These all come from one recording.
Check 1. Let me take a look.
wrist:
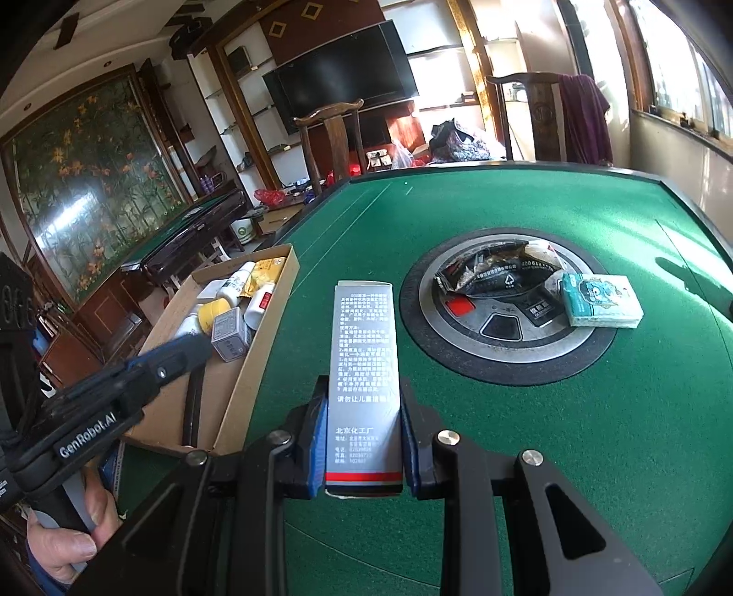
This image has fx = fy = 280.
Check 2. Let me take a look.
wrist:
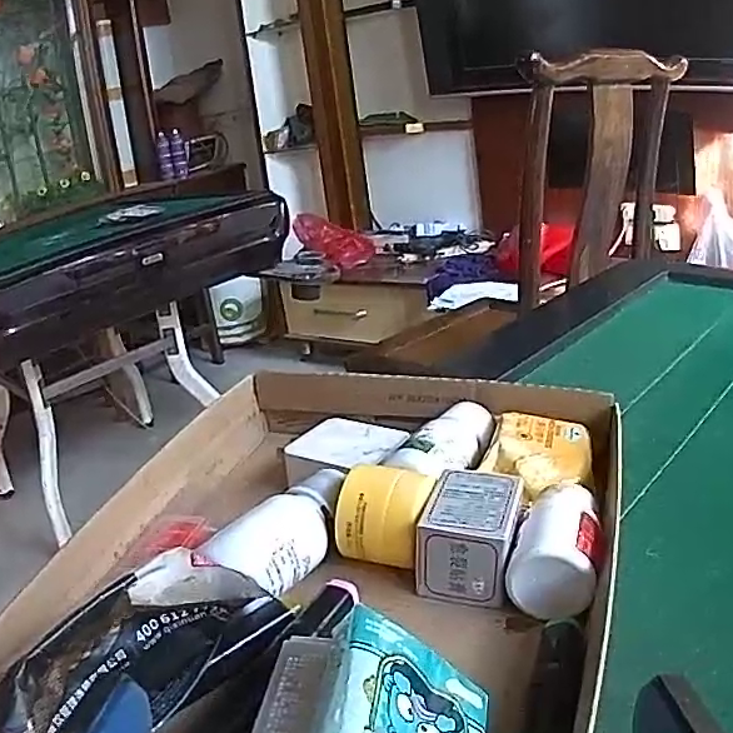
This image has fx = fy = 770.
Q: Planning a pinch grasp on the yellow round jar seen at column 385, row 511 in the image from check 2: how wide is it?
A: 1.3 inches
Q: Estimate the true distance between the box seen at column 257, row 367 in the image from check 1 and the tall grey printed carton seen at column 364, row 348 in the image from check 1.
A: 7.1 inches
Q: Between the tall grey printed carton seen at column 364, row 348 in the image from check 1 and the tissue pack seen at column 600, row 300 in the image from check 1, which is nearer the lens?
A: the tall grey printed carton
